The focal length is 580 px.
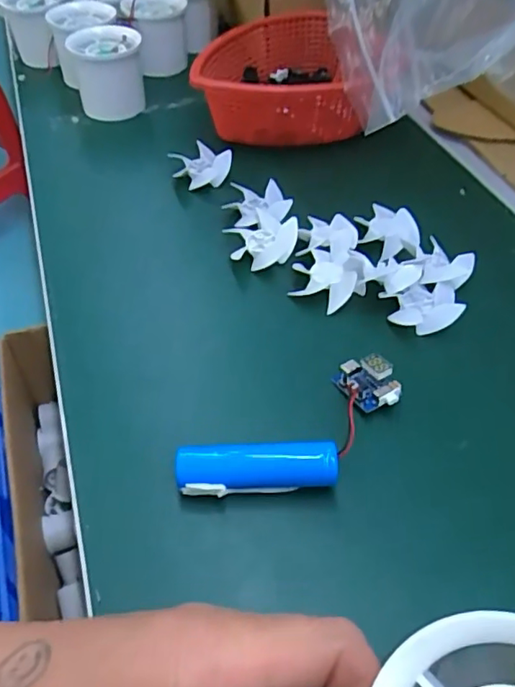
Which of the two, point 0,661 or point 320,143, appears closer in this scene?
point 0,661

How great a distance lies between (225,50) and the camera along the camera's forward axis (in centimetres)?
43.4

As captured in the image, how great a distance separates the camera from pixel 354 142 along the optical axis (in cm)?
43.1

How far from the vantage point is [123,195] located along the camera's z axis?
409mm

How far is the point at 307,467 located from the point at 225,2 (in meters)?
0.447

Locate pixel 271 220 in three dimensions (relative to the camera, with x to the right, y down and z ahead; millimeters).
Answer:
(8, -75, 351)

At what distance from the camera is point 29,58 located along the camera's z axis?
1.678 feet

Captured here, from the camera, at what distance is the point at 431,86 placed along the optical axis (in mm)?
292

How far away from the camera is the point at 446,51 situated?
30.4 cm

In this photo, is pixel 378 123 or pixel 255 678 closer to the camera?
pixel 255 678

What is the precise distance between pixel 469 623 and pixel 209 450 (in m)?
0.138

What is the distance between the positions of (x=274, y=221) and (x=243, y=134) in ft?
0.340

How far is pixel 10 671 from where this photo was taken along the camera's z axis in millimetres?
148

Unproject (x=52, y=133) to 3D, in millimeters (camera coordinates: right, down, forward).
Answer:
(-161, -165, 450)

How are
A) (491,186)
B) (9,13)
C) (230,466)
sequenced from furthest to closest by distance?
(9,13)
(491,186)
(230,466)

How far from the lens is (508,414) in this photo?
0.903 ft

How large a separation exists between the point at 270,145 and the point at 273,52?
0.098 m

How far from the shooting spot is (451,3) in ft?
0.933

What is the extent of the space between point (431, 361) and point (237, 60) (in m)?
0.301

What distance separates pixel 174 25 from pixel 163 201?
185 millimetres

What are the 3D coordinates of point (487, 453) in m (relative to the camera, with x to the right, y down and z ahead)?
(0.106, 0.050, 0.268)

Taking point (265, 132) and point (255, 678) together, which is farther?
point (265, 132)

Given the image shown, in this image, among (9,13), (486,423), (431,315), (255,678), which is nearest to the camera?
(255,678)
